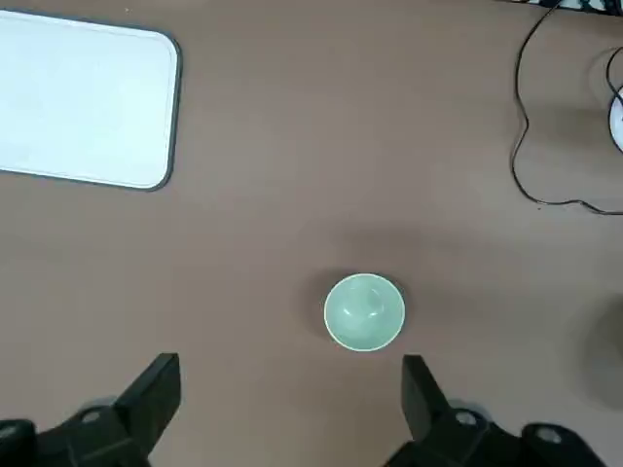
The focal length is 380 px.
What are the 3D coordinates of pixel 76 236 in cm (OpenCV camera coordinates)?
(-38.8, -0.3, 61.4)

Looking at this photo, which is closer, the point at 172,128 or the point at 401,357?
the point at 172,128

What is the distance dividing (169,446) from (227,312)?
0.263 meters

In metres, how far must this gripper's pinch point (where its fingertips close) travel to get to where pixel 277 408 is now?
0.540

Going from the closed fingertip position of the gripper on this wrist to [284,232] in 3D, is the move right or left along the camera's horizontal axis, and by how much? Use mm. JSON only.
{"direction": "left", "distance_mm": 37}

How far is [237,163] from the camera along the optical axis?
1.955 feet

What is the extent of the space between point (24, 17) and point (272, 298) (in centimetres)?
57.2

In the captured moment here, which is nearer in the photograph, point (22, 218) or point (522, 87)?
point (522, 87)

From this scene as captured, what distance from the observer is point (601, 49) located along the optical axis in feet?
1.857

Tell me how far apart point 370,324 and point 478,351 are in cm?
19.2

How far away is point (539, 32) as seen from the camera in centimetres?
56.5

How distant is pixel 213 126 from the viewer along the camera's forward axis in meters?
0.590

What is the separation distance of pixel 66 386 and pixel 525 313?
78.1 cm

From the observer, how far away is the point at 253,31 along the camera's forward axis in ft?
1.880

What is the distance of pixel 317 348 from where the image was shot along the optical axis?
2.056ft

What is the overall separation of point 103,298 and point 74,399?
0.624ft

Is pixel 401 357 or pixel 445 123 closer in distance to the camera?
pixel 445 123

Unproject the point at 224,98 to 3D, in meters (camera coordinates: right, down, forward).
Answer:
(-0.138, -0.218, 0.585)

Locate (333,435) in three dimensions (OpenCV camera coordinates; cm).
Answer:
(3.5, 33.6, 64.2)

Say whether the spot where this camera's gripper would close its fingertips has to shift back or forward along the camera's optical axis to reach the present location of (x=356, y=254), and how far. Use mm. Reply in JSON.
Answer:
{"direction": "forward", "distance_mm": 452}

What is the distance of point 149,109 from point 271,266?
1.015ft

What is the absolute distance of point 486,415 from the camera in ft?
2.073

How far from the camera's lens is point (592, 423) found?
24.77 inches

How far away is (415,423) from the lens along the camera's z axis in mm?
119

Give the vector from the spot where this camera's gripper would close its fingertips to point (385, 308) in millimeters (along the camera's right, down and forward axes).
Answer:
(122, 59, 433)
